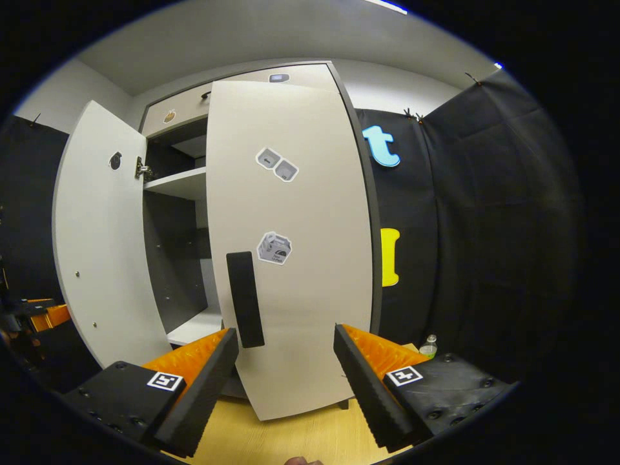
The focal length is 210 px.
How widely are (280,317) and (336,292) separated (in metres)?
0.10

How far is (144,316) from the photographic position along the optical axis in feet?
1.04

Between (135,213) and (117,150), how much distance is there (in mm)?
172

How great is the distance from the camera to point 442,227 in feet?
3.28

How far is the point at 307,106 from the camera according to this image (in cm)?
33.2

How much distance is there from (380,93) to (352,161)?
130.1 centimetres

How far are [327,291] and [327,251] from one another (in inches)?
3.02

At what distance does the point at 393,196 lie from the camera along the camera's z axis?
1.02m

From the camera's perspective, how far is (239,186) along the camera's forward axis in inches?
11.73

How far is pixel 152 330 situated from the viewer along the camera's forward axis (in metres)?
0.33

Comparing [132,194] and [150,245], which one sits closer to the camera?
[132,194]

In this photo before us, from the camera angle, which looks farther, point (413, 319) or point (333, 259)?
point (413, 319)

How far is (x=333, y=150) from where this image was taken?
13.48 inches

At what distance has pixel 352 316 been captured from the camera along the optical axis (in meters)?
0.34

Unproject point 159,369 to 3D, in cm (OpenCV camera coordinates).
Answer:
(-7.3, 8.1, 6.2)

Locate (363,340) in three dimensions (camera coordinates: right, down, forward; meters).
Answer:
(0.037, 0.077, 0.112)

